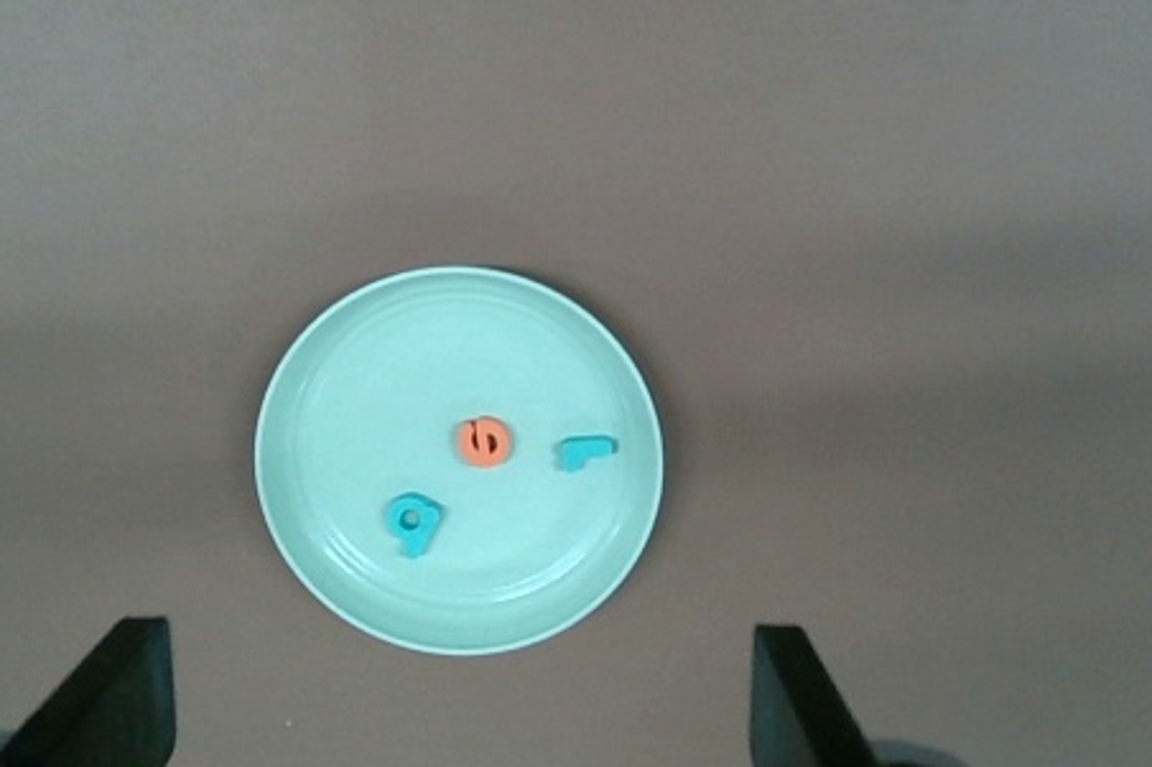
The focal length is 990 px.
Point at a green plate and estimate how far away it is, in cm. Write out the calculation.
Pixel: (424, 352)
Edge pixels: (256, 461), (661, 461)
Size in the image = 661 - 256 = 405 px
True size: about 19.7 cm
Distance = focal length * true size / size in the image = 990 * 19.7 / 405 = 48.2 cm
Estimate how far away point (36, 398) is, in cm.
50.8
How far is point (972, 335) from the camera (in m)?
0.48
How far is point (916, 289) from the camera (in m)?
0.48
